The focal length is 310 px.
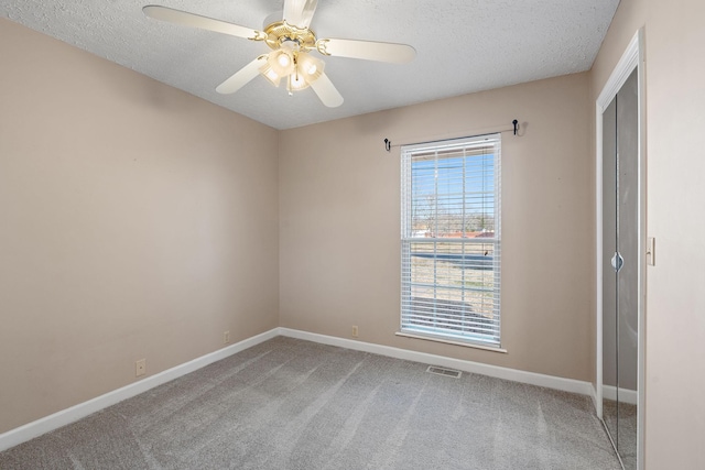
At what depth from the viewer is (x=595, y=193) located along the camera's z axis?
90.9 inches

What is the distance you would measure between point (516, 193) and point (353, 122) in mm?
1862

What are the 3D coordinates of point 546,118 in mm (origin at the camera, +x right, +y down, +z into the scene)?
(1644, -987, 2611)

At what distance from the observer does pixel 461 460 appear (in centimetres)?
179

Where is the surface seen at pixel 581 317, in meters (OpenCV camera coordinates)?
(1.87, 0.67, 2.52)

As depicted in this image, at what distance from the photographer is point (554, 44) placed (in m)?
2.15

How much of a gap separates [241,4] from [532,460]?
3.11 m

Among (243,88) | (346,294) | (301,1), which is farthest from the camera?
(346,294)

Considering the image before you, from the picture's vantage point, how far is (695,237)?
0.97m

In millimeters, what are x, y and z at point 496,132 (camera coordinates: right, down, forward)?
(1295, -923, 2783)

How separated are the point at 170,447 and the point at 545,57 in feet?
12.1

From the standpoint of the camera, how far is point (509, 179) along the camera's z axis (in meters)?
2.74

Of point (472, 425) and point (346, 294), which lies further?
point (346, 294)

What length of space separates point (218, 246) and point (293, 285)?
1.09 m

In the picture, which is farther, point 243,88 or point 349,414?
point 243,88

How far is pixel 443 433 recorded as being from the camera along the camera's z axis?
6.69ft

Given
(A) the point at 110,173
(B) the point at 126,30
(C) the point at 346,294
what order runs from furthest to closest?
(C) the point at 346,294, (A) the point at 110,173, (B) the point at 126,30

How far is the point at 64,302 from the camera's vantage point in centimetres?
212

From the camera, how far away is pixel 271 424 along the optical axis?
212 cm

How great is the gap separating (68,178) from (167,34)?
120cm

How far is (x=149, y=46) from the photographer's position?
7.16 ft

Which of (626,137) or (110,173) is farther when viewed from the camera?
(110,173)

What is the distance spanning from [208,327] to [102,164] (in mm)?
1714
